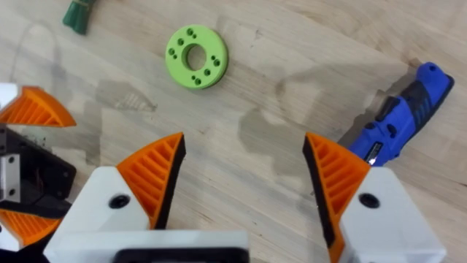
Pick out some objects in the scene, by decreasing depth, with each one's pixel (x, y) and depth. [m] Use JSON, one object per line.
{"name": "dark green object", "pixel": [76, 17], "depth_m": 0.406}
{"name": "green plastic ring", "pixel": [177, 48], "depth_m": 0.379}
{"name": "blue utility knife", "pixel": [400, 117], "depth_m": 0.322}

